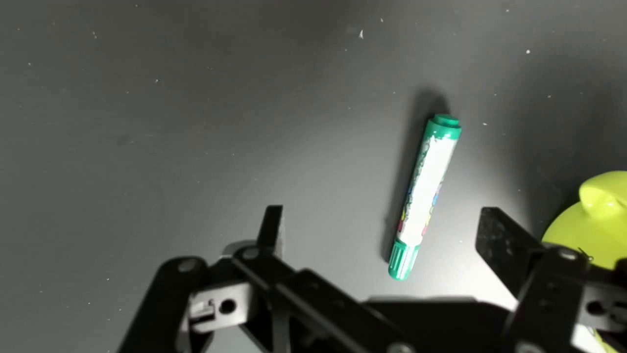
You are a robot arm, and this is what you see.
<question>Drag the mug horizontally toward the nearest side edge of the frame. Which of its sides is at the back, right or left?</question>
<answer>left</answer>
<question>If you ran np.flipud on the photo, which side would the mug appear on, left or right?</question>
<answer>right</answer>
